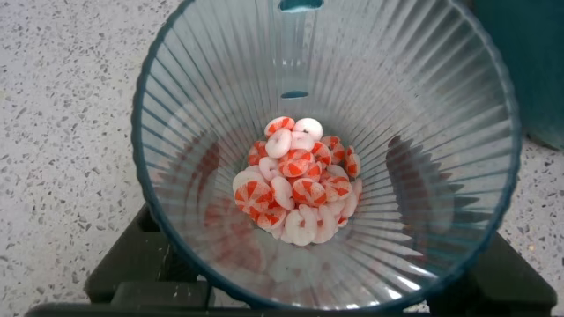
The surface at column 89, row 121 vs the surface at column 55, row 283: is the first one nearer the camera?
No
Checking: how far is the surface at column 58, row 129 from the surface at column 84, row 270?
0.089m
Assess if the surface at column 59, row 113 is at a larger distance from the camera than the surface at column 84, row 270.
Yes
